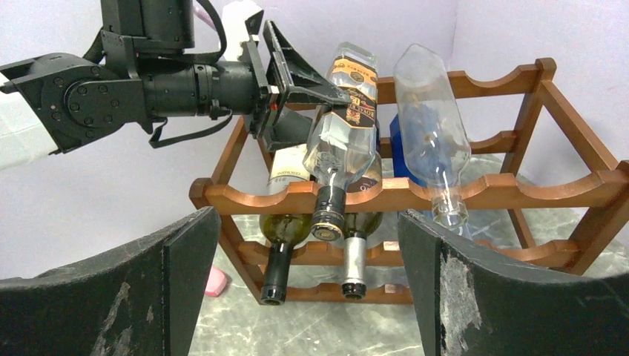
Q1. How far left/right must the TCP travel to sit in line with the wine rack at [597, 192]? I need it in m. No need to be exact.
A1. Right: 0.26 m

Q2. In the approach direction, what's the distance between the fingertips and the labelled bottle at [339, 159]? I need it in m. No need to be exact.
A2. 0.14 m

Q3. if the hand moves 0.041 m straight ahead, does it still fall short of the wine rack
A3. Yes

